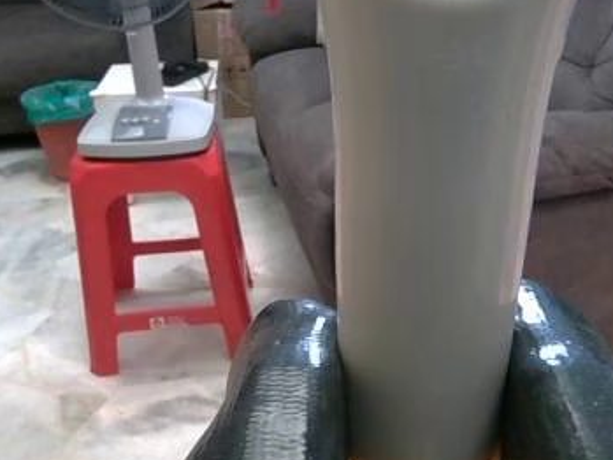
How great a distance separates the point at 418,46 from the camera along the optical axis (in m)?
0.06

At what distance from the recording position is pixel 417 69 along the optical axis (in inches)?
2.47

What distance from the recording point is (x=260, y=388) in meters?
0.07

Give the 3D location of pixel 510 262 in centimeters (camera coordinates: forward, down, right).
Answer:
(7.2, 0.3, 2.1)

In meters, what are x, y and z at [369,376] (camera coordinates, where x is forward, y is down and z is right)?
(0.077, 0.016, 0.007)

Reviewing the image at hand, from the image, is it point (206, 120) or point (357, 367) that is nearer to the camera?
point (357, 367)

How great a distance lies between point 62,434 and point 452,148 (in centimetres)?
130.0

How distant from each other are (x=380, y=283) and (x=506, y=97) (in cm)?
2.2

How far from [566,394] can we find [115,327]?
1.34 meters

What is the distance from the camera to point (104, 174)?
1.22 m

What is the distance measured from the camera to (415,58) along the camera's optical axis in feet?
0.20

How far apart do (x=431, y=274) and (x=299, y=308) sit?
2.1 centimetres

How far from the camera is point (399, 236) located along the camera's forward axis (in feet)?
0.23

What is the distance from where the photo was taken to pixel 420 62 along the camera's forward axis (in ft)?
0.20

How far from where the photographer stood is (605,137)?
935 mm

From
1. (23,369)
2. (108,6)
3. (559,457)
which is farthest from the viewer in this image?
(23,369)

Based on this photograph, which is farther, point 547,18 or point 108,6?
point 108,6

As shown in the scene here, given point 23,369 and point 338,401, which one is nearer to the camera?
point 338,401

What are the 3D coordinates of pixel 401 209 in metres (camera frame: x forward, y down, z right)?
(0.068, -0.002, 0.009)

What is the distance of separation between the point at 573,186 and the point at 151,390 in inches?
32.89

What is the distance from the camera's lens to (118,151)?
1.22 metres

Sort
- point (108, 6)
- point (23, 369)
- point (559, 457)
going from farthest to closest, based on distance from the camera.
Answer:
point (23, 369), point (108, 6), point (559, 457)
